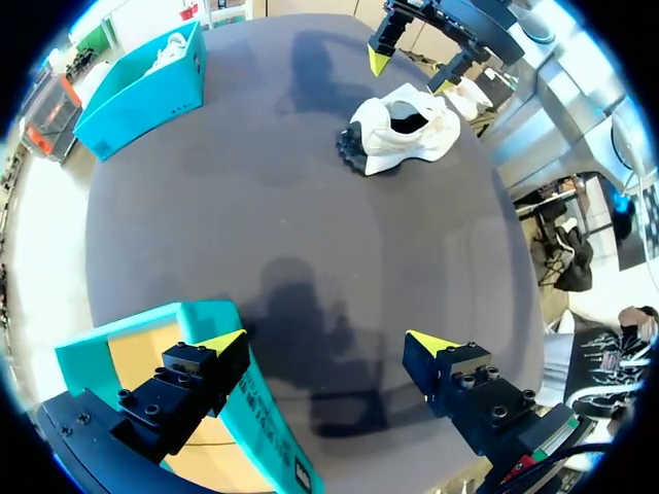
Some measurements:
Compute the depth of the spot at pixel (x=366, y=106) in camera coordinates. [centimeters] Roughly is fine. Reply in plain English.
The distance from the camera to the spot at pixel (x=366, y=106) is 24 cm.
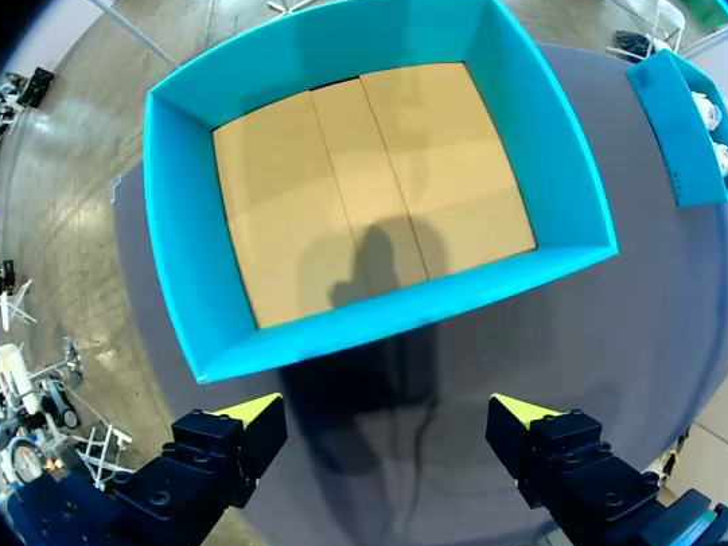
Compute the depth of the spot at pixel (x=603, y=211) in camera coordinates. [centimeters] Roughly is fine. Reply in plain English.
The distance from the camera to the spot at pixel (x=603, y=211) is 17 cm.
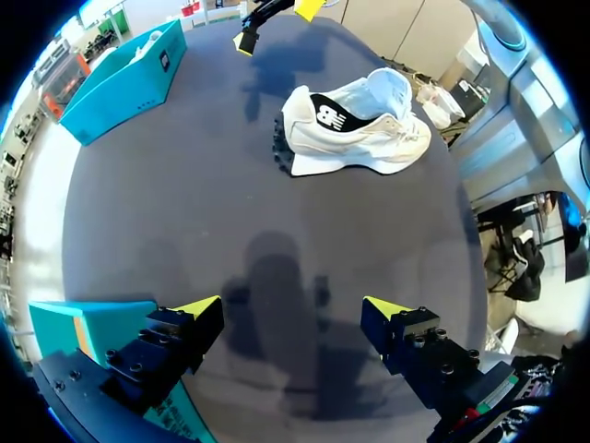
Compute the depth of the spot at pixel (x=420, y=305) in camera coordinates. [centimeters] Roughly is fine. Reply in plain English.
The distance from the camera to the spot at pixel (x=420, y=305) is 25 cm.
